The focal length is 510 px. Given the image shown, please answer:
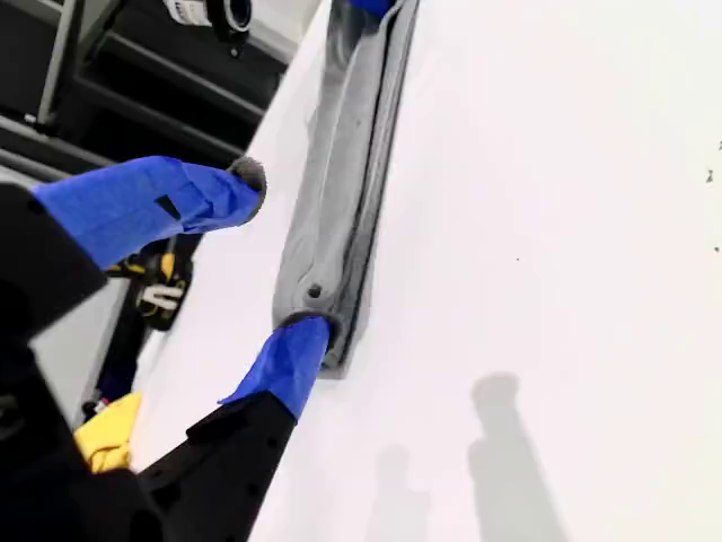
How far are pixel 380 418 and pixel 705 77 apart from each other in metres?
0.17

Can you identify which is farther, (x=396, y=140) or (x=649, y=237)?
(x=396, y=140)

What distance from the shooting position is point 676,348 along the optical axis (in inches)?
5.11

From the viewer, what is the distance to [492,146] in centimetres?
22.7

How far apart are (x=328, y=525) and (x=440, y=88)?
0.768 ft

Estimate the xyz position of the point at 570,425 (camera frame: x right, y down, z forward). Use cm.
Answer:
(6.0, 4.5, 14.8)

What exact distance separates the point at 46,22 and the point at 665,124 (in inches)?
69.89

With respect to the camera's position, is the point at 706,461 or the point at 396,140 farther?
the point at 396,140

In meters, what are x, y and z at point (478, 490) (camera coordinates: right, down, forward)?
(0.038, 0.073, 0.169)

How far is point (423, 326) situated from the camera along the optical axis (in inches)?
8.76

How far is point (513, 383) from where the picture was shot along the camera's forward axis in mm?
170

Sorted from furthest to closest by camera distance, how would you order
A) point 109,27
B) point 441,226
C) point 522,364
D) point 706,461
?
point 109,27 → point 441,226 → point 522,364 → point 706,461

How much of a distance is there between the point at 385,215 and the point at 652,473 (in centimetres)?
19.3

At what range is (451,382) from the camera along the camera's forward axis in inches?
7.67

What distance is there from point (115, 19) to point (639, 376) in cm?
162.5

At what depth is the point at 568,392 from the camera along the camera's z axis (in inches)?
5.97

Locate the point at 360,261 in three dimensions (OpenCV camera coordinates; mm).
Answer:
(-2, -5, 284)

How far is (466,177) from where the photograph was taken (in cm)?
23.6

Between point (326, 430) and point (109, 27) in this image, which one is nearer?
point (326, 430)

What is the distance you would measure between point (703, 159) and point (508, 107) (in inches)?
3.99

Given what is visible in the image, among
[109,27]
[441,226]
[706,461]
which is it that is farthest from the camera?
[109,27]

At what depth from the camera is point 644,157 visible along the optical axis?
0.16 meters

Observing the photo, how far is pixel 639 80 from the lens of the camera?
0.558 feet
